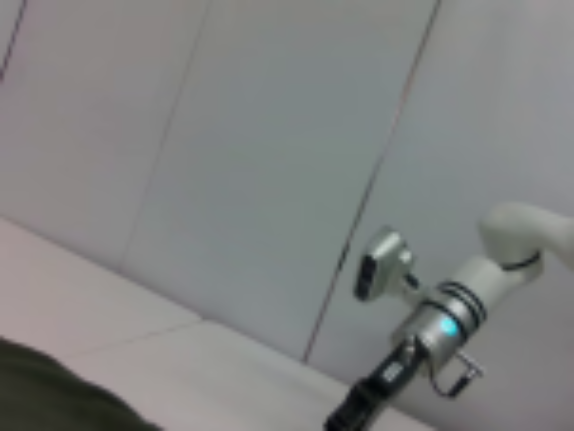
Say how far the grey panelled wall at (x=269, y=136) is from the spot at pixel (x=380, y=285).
350 millimeters.
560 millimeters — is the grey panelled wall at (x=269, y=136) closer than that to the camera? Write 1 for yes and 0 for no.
0
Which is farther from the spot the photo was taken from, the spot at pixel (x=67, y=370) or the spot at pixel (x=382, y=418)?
The spot at pixel (x=382, y=418).
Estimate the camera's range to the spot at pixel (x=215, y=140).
918 millimeters.
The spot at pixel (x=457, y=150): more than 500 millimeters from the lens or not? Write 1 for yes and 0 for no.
1
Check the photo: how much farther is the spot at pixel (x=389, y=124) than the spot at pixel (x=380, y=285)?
182 millimeters.
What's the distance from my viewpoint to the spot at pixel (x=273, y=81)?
888 millimeters.
